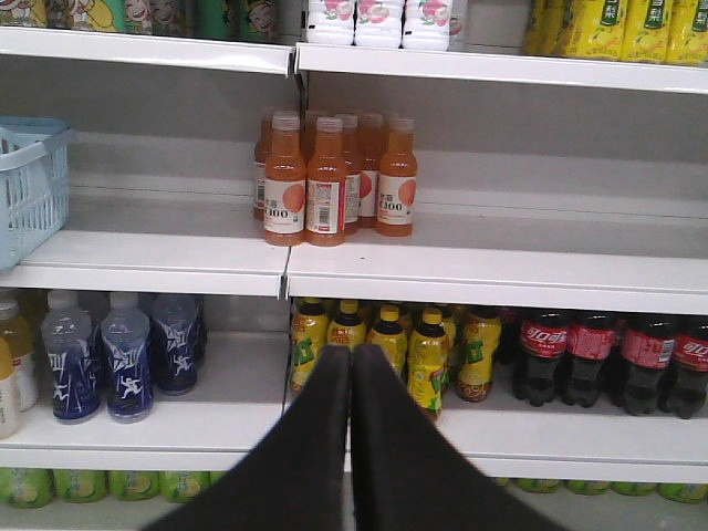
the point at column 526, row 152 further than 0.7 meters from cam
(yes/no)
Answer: Yes.
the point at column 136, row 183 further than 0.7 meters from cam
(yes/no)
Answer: Yes.
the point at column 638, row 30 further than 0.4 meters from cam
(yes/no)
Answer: Yes.
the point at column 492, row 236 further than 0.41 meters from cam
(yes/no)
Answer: Yes.
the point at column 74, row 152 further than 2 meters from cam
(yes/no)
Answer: No.
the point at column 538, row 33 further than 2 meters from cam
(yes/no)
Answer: No.
